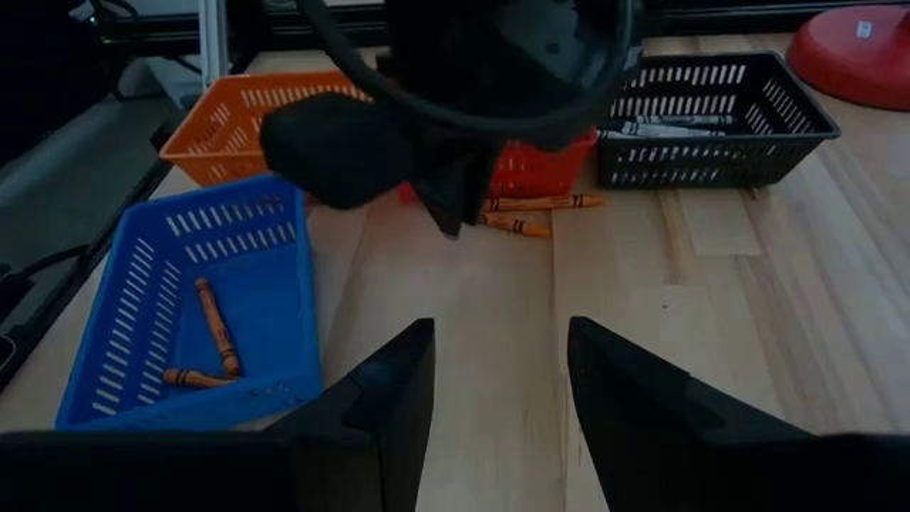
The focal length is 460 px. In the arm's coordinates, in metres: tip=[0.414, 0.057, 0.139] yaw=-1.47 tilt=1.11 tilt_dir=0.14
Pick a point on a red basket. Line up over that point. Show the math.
Red basket: pixel (533, 168)
Spot straight below the gripper: (504, 507)
Offset right in the image ≈ 0.033 m
Offset up in the image ≈ 0.201 m
Image right, in the arm's axes = (cos(yaw), sin(yaw)) = (cos(-1.47), sin(-1.47)) = (0.101, -0.995)
Image up, in the arm's axes = (-sin(yaw), cos(yaw)) = (0.995, 0.101)
Move = offset right × image right + offset up × image up = 0.033 × (0.101, -0.995) + 0.201 × (0.995, 0.101) = (0.203, -0.013) m
Goal = tip + move = (0.414, 0.057) + (0.203, -0.013) = (0.617, 0.044) m
Distance to move = √(0.203² + (-0.013)²) = 0.203 m
Already lined up (within 0.02 m)? 0.203 ≥ 0.02, so no
